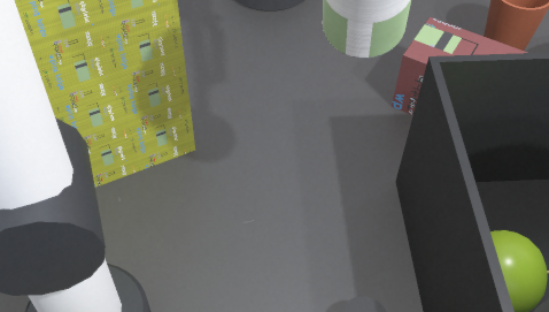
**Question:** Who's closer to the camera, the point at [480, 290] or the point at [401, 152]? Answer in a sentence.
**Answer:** The nearer one is the point at [480, 290].

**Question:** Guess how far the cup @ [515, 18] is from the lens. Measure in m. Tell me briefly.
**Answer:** Roughly 0.749m from the viewpoint.

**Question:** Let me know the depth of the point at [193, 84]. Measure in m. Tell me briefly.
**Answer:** Somewhere near 0.780m.

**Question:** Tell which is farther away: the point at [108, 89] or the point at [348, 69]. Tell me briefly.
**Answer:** Farther: the point at [348, 69]

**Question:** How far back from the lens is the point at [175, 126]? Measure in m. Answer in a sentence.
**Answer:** It's roughly 0.674m from the lens.

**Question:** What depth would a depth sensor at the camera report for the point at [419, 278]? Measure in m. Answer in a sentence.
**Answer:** I'd estimate 0.608m.

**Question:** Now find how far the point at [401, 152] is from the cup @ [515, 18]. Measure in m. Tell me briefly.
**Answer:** ~0.197m

